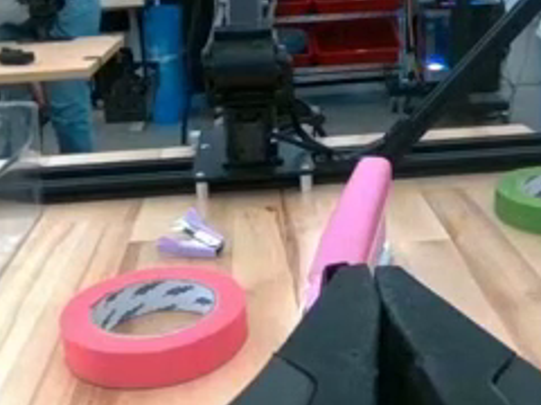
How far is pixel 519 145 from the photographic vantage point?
2.648ft

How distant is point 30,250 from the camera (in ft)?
2.153

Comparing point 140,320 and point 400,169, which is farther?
point 400,169

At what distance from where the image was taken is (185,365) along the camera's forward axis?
1.457ft

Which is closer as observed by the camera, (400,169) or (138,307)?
(138,307)

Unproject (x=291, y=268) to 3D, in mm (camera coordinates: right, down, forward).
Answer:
(18, 53, 584)

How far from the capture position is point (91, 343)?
0.449m

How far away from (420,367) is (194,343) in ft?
1.250

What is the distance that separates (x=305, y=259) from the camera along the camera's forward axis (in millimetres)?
596

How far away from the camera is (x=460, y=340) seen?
7.8 cm

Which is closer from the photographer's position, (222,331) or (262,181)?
(222,331)

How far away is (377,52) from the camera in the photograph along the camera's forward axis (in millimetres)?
4610

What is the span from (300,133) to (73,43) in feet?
6.170

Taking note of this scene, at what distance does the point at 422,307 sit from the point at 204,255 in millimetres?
532

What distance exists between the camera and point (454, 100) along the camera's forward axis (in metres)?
0.749

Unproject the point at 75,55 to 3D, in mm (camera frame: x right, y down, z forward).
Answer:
(-592, -451, 2247)

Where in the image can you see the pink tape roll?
(156,322)

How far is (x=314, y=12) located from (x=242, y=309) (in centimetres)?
431.4
